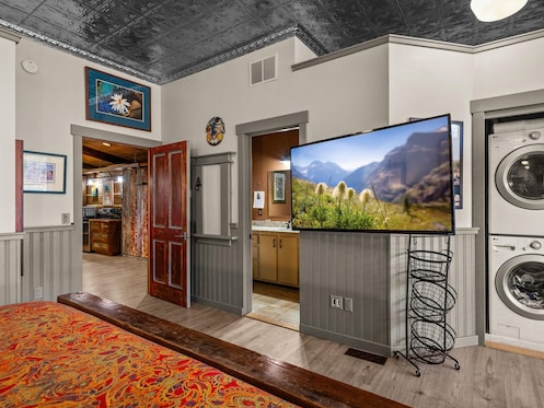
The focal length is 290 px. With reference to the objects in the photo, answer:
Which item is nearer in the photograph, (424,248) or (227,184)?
(424,248)

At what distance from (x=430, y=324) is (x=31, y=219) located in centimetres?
414

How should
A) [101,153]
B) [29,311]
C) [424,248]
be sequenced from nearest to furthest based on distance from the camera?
[29,311] < [424,248] < [101,153]

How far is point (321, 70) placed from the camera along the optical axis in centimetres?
291

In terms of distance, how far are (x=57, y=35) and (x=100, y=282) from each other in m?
3.75

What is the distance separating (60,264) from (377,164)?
11.7ft

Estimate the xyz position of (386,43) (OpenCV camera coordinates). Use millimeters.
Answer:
(1020, -1420, 2511)

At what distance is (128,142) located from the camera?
4.12 metres

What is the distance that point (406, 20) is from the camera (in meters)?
2.83

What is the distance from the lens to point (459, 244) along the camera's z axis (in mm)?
2588

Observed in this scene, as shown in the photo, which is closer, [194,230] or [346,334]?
[346,334]

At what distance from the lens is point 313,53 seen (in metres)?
3.38

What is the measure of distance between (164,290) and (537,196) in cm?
433

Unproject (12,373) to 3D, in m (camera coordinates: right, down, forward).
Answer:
(-0.87, 0.57, 1.04)

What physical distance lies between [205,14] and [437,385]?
3763 mm

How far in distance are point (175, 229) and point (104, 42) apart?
229 centimetres

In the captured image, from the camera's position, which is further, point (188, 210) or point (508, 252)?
point (188, 210)

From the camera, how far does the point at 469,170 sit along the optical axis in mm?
2604

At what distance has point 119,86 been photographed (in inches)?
157

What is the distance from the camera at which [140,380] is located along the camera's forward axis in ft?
3.23

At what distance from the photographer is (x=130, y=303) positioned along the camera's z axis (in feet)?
13.1

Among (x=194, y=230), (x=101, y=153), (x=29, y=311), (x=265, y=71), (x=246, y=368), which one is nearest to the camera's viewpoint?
(x=246, y=368)

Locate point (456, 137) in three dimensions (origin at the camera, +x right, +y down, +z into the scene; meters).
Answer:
(1.69, -0.61, 2.56)
